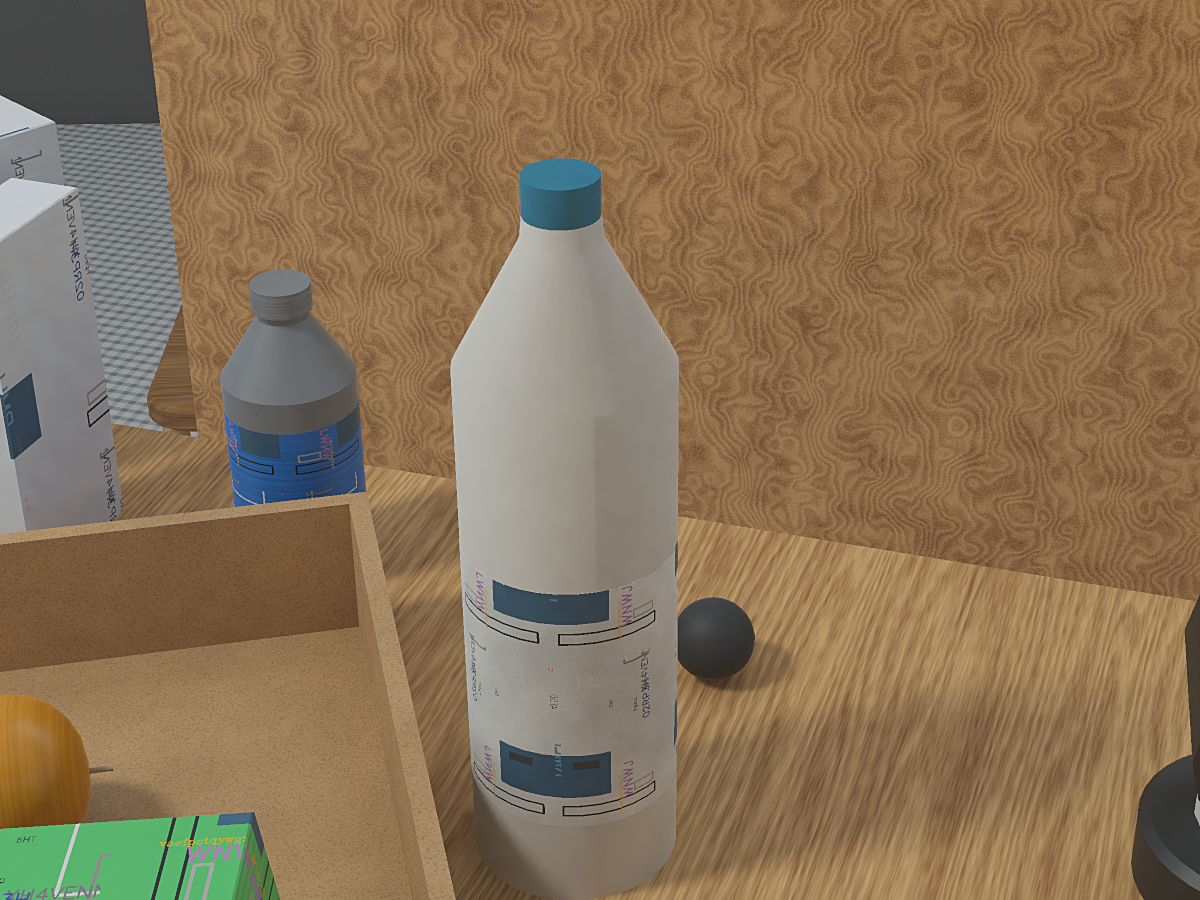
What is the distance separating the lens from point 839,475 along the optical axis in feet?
4.726

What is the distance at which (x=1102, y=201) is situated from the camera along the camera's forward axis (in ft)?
4.235

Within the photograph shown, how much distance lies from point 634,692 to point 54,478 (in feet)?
1.292

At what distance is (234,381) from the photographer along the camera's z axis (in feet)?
3.521

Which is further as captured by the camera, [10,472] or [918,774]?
[10,472]

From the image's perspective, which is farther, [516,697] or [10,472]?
[10,472]

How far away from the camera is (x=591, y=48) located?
134.8cm

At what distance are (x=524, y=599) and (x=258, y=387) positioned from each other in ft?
0.888

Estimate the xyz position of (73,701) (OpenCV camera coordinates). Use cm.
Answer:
(-25.1, 12.0, 104.2)

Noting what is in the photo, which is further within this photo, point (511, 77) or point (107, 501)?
point (511, 77)

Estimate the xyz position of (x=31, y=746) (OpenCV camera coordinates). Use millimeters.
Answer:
(-235, 123, 905)

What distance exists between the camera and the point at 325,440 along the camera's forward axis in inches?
42.51

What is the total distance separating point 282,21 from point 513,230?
0.199 m

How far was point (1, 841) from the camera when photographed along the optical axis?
2.638 feet

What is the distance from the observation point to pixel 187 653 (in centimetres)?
107.5

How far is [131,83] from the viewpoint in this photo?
406.9 centimetres

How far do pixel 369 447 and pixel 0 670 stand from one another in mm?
518

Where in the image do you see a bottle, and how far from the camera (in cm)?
[290,401], 106.3 cm
